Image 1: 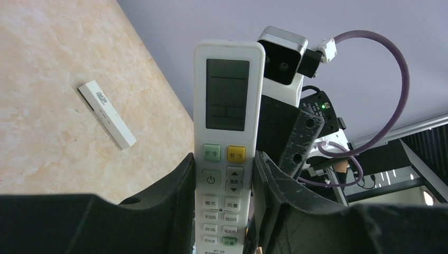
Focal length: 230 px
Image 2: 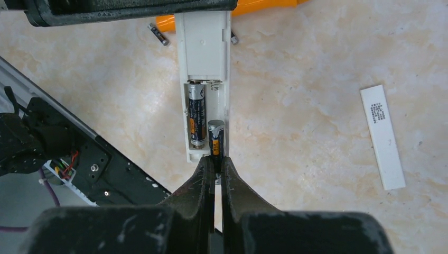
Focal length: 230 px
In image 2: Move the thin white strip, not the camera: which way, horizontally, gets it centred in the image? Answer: Left
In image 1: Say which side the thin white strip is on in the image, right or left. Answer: Left
